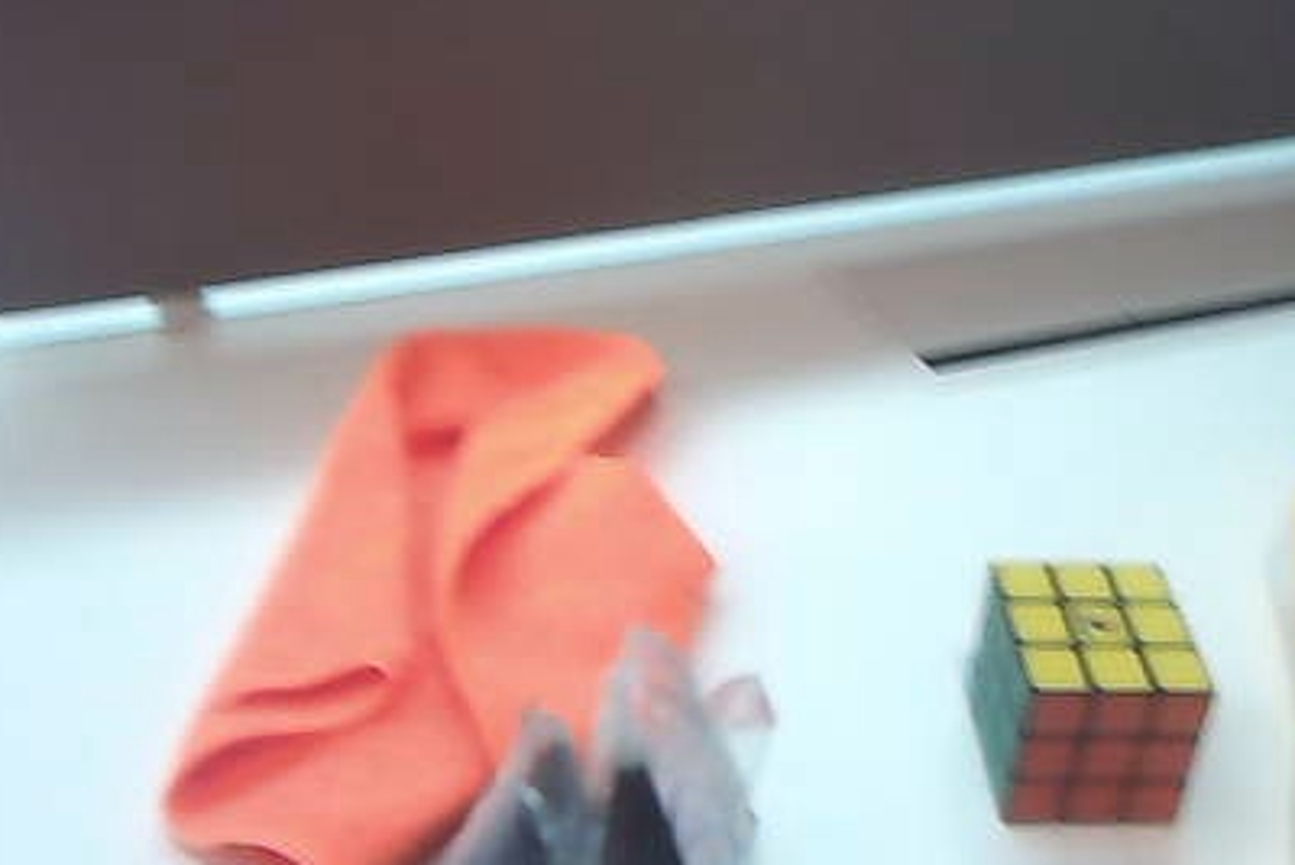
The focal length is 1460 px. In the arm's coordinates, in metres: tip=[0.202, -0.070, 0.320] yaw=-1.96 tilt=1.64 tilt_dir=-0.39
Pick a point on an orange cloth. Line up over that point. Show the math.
Orange cloth: pixel (477, 555)
Where the gripper would land: below the image
Offset right in the image ≈ -0.075 m
Offset up in the image ≈ 0.343 m
Image right, in the arm's axes = (cos(yaw), sin(yaw)) = (cos(-1.96), sin(-1.96)) = (-0.379, -0.925)
Image up, in the arm's axes = (-sin(yaw), cos(yaw)) = (0.925, -0.379)
Move = offset right · image right + offset up · image up = -0.075 · (-0.379, -0.925) + 0.343 · (0.925, -0.379) = (0.346, -0.061) m
Target = tip + move = (0.202, -0.070) + (0.346, -0.061) = (0.548, -0.131) m
Length of the move = √(0.346² + (-0.061)²) = 0.351 m
Lined up to begin with (within 0.02 m)? 0.351 ≥ 0.02, so no
